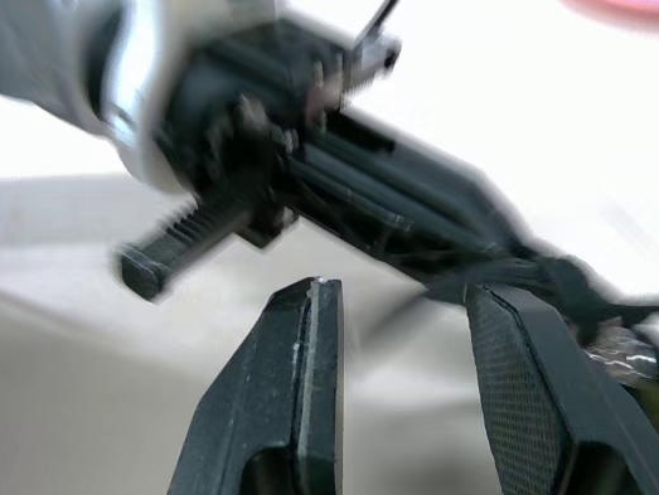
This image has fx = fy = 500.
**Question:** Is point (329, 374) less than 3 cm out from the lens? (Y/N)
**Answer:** N.

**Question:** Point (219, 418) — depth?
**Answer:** 6.4 cm.

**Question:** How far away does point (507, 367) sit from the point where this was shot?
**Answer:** 7.6 cm.

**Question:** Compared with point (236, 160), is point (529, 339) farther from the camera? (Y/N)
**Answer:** N.

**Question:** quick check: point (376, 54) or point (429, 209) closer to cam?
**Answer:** Point (429, 209).

